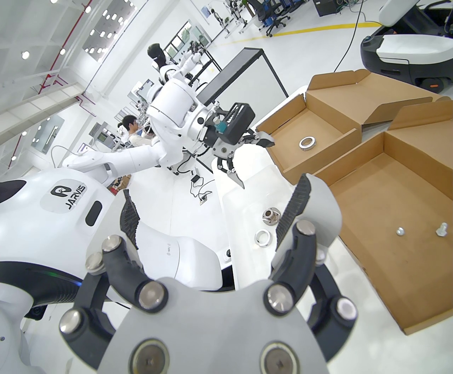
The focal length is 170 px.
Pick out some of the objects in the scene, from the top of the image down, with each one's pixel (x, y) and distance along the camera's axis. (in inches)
cardboard box: [335, 108], 19.3 in
silver metal ring: [312, 143], 21.2 in
metal flange nut: [271, 216], 19.0 in
silver metal bolt: [305, 227], 2.9 in
silver metal ring: [266, 243], 18.3 in

